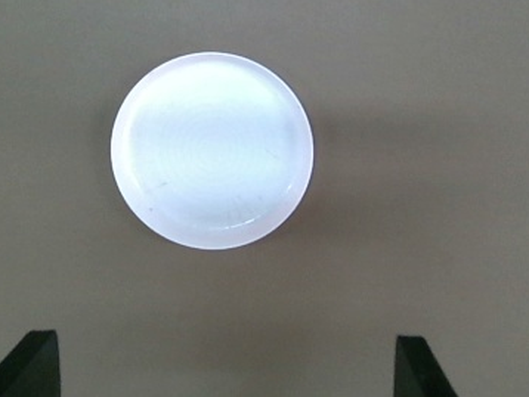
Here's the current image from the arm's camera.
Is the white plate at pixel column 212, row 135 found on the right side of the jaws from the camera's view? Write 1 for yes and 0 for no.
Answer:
0
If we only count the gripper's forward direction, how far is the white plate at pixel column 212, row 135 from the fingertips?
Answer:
That'd be 38.2 centimetres.
